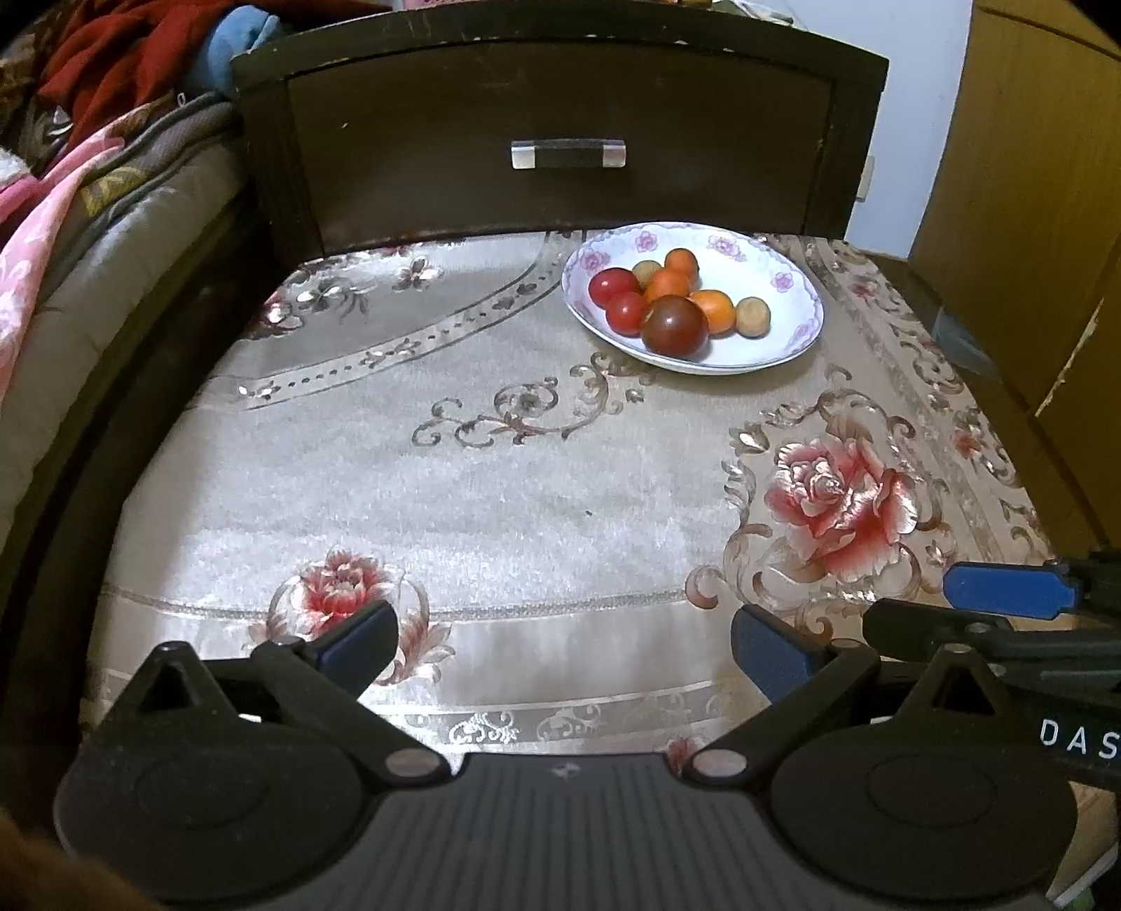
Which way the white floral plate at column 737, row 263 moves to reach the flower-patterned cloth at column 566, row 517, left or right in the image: left.
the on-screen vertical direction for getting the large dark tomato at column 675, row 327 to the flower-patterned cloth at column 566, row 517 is down
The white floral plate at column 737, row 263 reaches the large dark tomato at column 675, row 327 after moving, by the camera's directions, 3 inches to the left, 3 inches down and 3 inches back.
